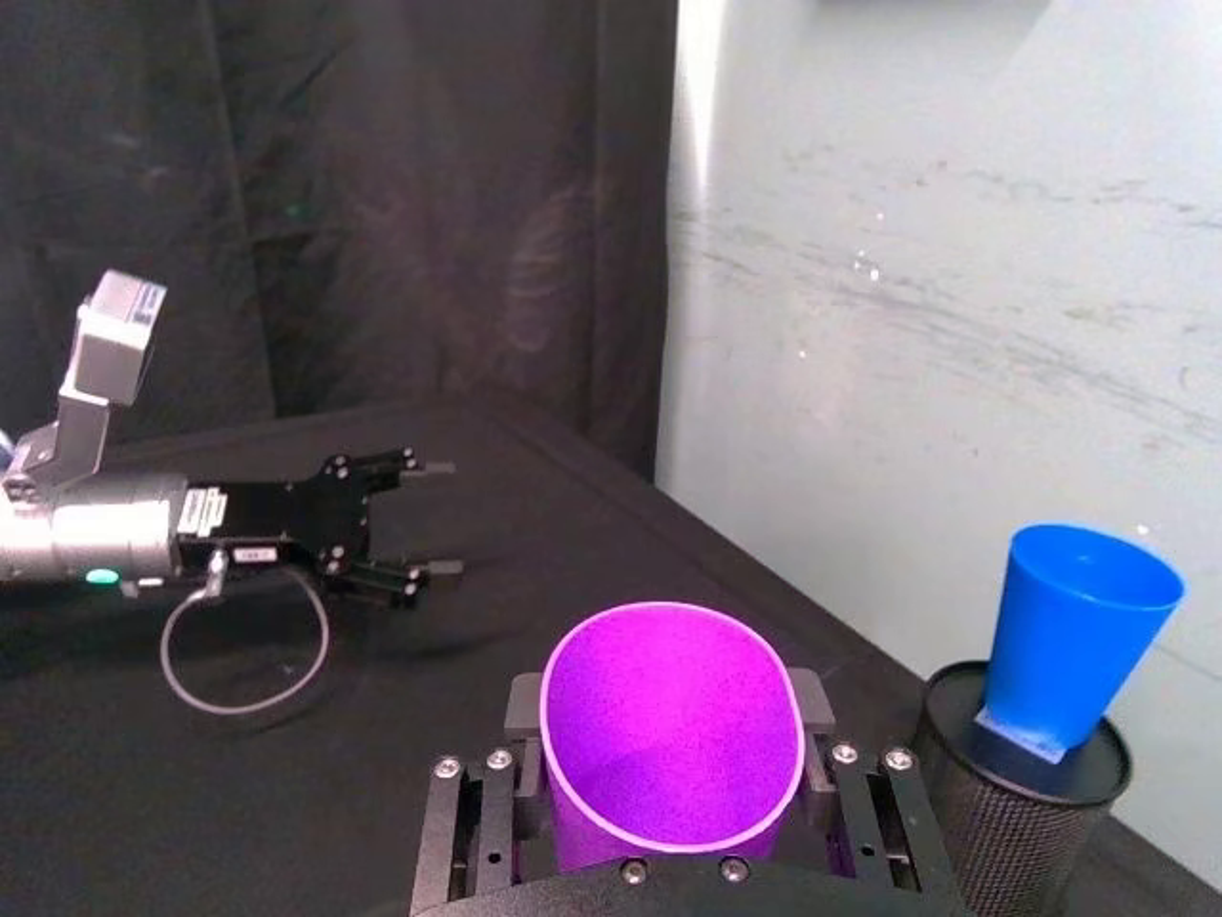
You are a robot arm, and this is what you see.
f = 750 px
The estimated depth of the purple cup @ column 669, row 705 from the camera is 17 cm.
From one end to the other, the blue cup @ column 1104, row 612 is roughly 10 cm.
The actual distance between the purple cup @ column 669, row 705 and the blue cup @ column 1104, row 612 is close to 21 cm.
